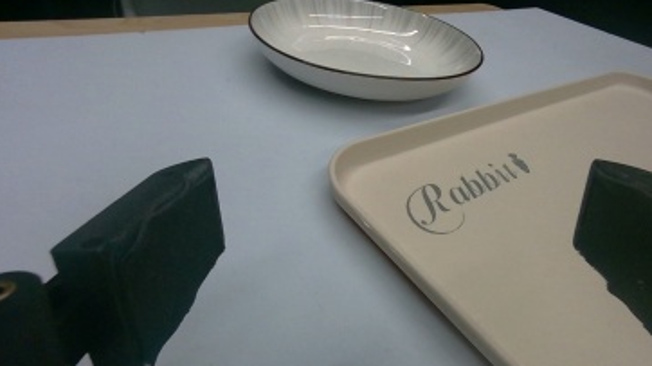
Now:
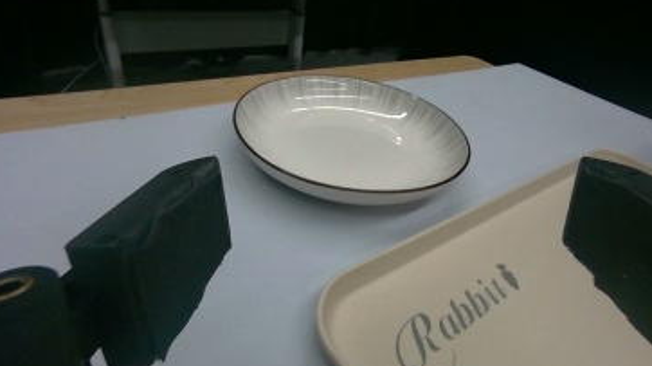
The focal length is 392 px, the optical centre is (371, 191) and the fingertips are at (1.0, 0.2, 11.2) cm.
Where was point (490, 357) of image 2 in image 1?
[499, 220]
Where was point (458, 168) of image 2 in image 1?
[471, 68]
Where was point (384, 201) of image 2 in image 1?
[397, 93]
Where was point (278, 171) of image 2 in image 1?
[292, 61]
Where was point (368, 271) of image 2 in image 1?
[380, 147]
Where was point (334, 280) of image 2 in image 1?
[346, 146]
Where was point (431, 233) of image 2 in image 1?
[443, 120]
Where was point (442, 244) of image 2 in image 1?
[454, 134]
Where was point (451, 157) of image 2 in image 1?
[464, 65]
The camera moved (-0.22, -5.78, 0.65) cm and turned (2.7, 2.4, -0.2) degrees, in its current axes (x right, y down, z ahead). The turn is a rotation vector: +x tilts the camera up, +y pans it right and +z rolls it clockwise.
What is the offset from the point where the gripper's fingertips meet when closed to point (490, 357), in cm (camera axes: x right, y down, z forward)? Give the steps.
Same point in image 1: (499, 220)
Lens distortion: small
Corrected for the turn = (499, 220) rotated by (-2.7, -2.4, 0.2) degrees = (481, 239)
Parallax in y = 239 - 357 = -118 px
Pixels from centre = 239 - 191 = 48 px
Depth = (focal length · move down - pixels from centre · move ahead) / parallax = (392 · (-5.78) - 48 · 0.65) / (-118) = (-2265.76 - 31.2) / (-118) = -2296.96 / (-118) = 19.5 cm
Right of the camera = (x - centre x) · depth / focal length = (490 - 371) · 19.5 / 392 = 5.9 cm
Down from the camera = (y - centre y) · depth / focal length = (357 - 191) · 19.5 / 392 = 8.3 cm
From the fingertips = (right, down, depth) - fingertips = (5.9, 8.3, 19.5) - (1.0, 0.2, 11.2) = (4.9, 8.1, 8.3) cm
Between the fingers? no
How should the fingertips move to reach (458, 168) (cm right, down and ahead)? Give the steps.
Same point in image 1: (471, 68)
Lens distortion: small
Corrected for the turn = (471, 68) rotated by (-2.7, -2.4, 0.2) degrees = (453, 89)
Parallax in y = 89 - 168 = -79 px
Pixels from centre = 89 - 191 = -102 px
Depth = (focal length · move down - pixels from centre · move ahead) / parallax = (392 · (-5.78) - (-102) · 0.65) / (-79) = (-2265.76 - (-66.3)) / (-79) = -2199.46 / (-79) = 27.8 cm
Right of the camera = (x - centre x) · depth / focal length = (458 - 371) · 27.8 / 392 = 6.2 cm
Down from the camera = (y - centre y) · depth / focal length = (168 - 191) · 27.8 / 392 = -1.6 cm
From the fingertips = (right, down, depth) - fingertips = (6.2, -1.6, 27.8) - (1.0, 0.2, 11.2) = (5.2, -1.8, 16.6) cm
Between the fingers? no
